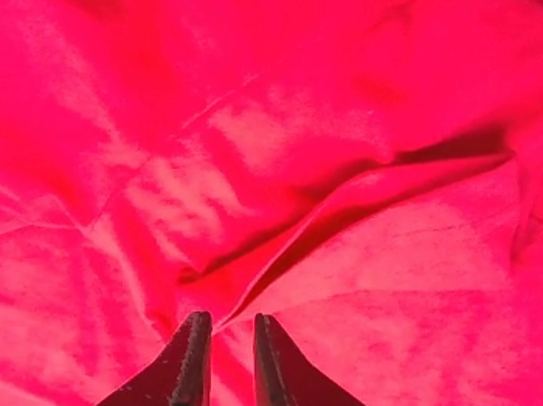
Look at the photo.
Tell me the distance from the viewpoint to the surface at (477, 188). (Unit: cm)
It's roughly 19.6 centimetres from the lens.
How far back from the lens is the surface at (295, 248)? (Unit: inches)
Approximately 9.0 inches.
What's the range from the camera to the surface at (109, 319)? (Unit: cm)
The depth is 30.6 centimetres.
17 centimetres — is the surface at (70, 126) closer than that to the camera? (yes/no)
no
